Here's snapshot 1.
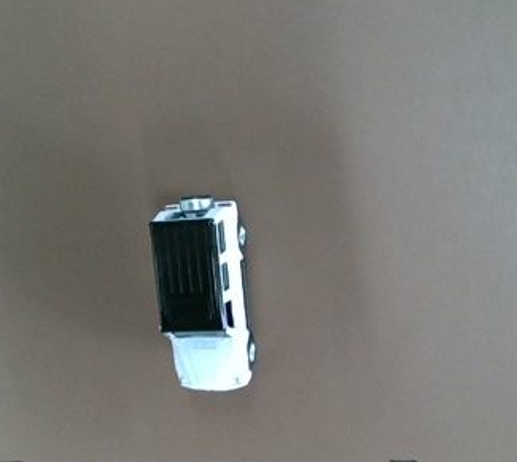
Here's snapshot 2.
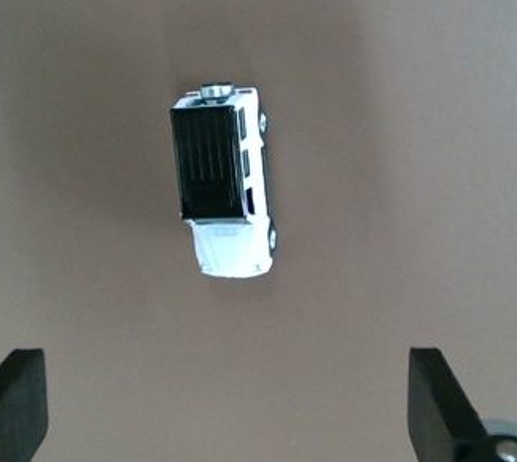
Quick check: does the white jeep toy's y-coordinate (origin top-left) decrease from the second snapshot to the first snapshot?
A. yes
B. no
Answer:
B
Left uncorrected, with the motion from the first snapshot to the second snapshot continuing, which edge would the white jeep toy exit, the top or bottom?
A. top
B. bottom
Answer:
A
